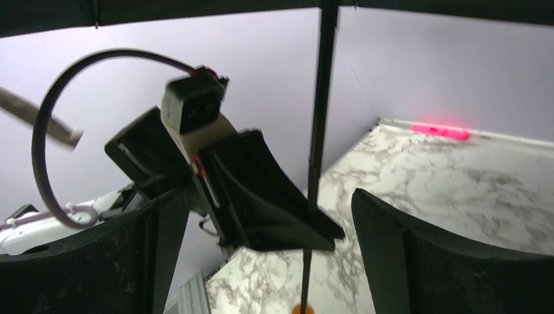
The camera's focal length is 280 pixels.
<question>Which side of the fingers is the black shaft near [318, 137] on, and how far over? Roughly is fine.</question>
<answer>3 cm to the right</answer>
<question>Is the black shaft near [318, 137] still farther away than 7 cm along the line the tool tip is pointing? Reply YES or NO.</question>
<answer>NO</answer>
